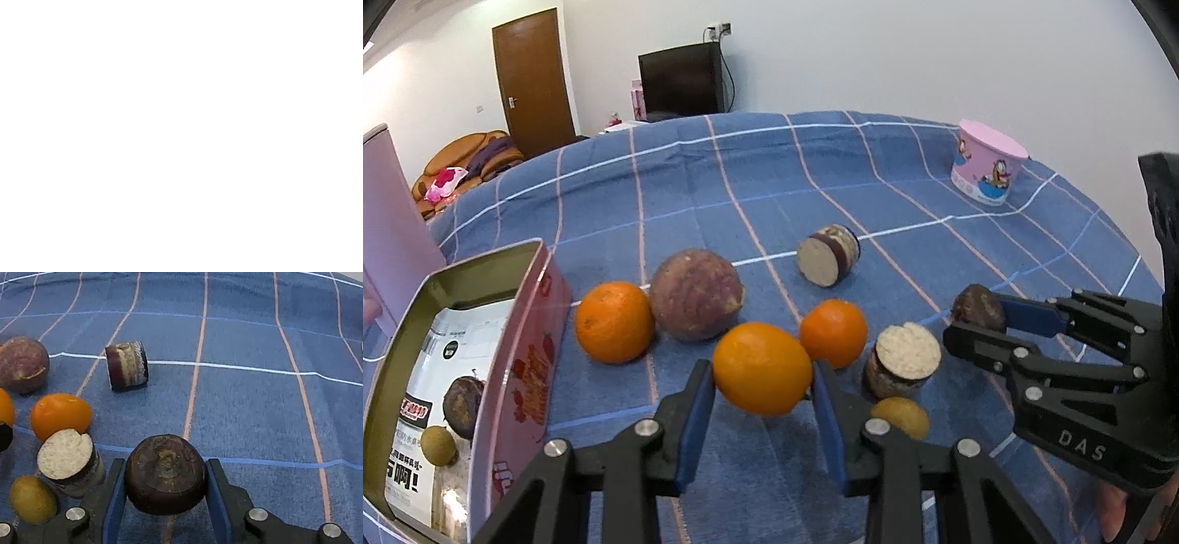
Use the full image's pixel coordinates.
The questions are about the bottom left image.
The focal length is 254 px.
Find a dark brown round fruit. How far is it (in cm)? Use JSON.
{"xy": [166, 474], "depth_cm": 10.5}
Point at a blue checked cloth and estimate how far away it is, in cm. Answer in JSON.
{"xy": [265, 372], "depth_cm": 20.1}
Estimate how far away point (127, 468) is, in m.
0.110
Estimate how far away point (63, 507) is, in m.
0.127
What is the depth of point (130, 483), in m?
0.105
